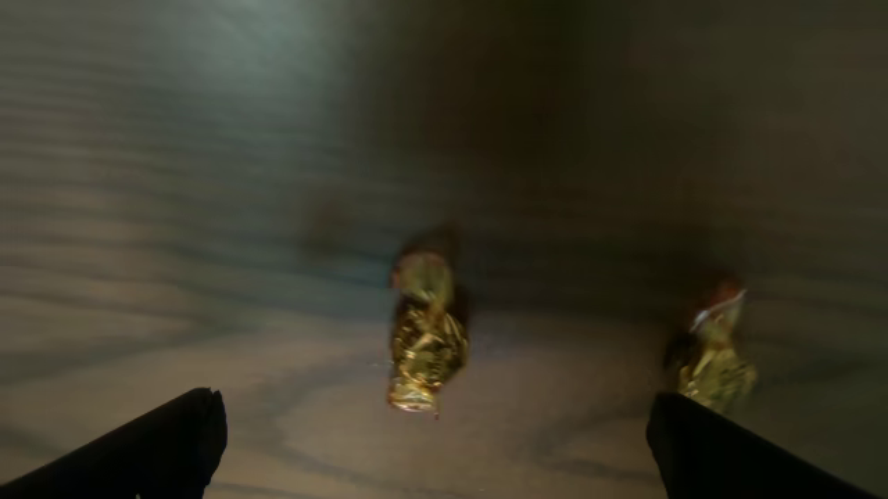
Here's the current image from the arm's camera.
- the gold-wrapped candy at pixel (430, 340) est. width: 0.8 inches.
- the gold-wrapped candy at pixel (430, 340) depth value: 5.1 inches.
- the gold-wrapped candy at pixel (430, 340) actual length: 1.9 inches.
